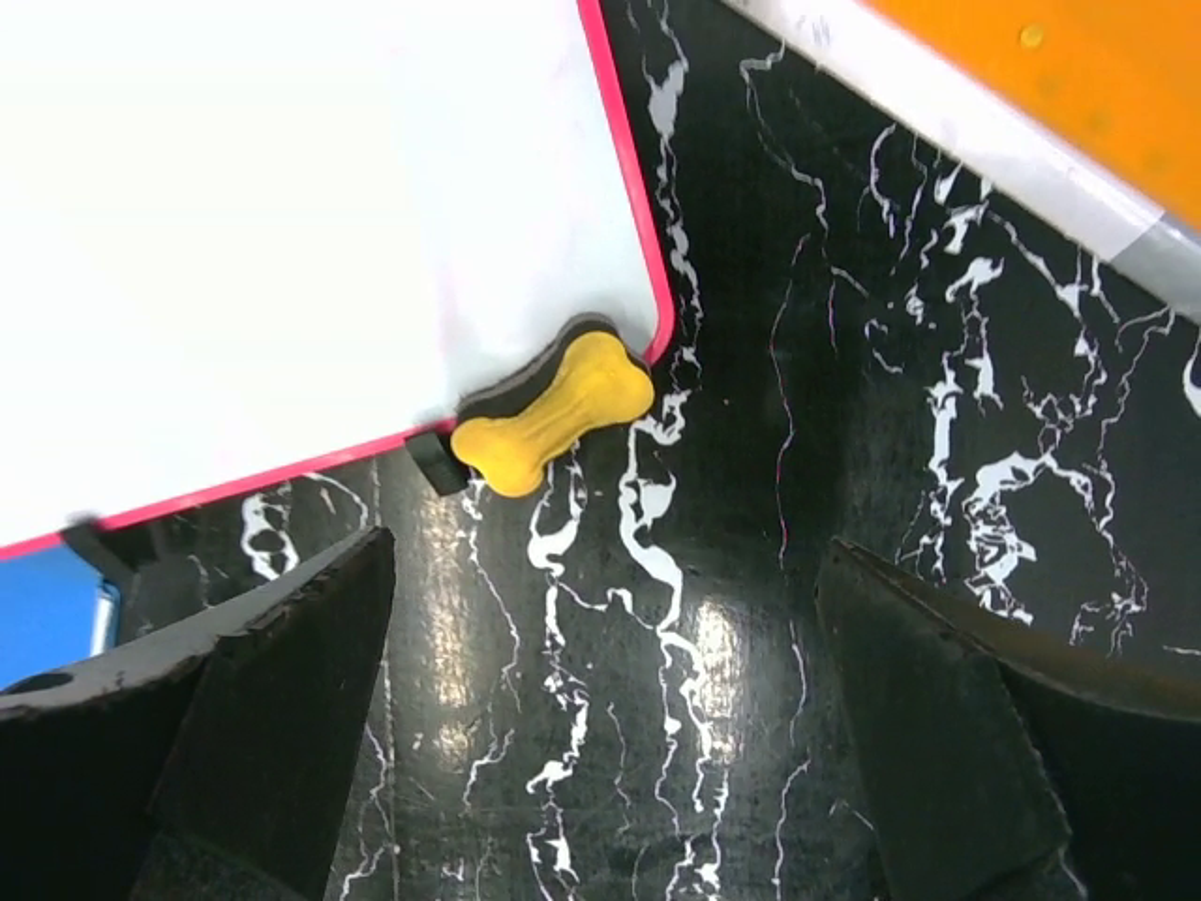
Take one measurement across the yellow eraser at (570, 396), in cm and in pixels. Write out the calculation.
Physical size ≈ 6.9 cm
Endpoints: (475, 468), (627, 354)
Size in the image = √((627 − 475)² + (468 − 354)²) = 190 px
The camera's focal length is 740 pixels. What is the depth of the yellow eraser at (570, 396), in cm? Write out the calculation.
Distance from the camera = focal length × physical size ÷ size in the image = 740 × 6.9 ÷ 190 = 26.9 cm
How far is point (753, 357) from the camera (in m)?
0.292
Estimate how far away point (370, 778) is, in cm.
33.3
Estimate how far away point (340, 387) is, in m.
0.261
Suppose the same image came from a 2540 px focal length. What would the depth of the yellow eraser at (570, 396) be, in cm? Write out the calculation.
Distance from the camera = focal length × physical size ÷ size in the image = 2540 × 6.9 ÷ 190 = 92.2 cm
